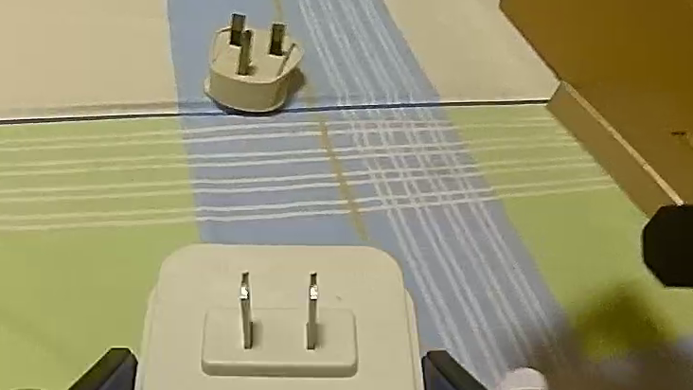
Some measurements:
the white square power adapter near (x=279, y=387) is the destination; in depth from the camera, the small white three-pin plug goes closer
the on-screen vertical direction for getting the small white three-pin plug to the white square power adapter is down
